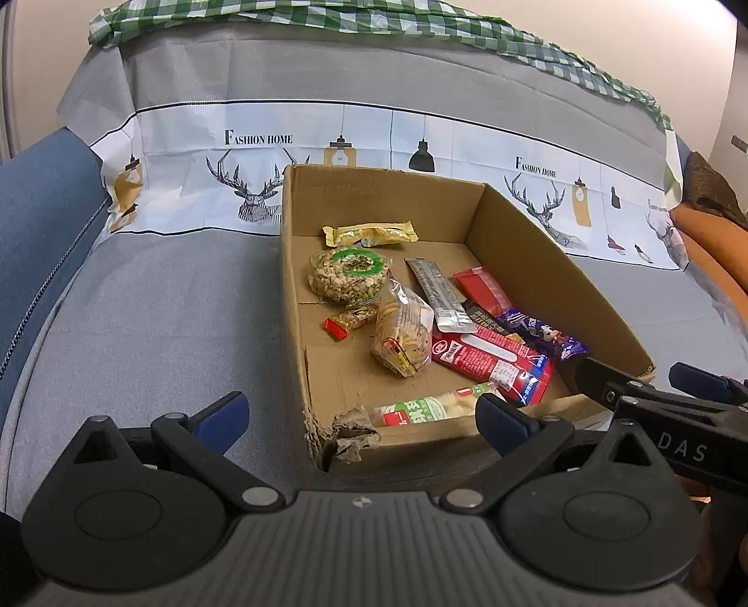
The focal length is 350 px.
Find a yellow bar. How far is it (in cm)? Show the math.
Position in the image: (369, 233)
Endpoints: (325, 238), (414, 232)
Apparent size = √((414 − 325)² + (238 − 232)²) = 89 px
Physical size ≈ 12.1 cm
Distance from the camera = focal length × physical size ÷ apparent size = 350 × 12.1 ÷ 89 = 47.6 cm
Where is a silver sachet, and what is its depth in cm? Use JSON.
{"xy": [438, 291], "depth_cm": 37.5}
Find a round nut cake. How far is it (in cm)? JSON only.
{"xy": [348, 276], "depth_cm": 35.3}
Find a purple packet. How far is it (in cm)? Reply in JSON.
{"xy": [543, 333], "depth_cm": 32.3}
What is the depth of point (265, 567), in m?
0.04
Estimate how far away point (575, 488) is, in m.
0.06
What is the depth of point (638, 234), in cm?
79.2
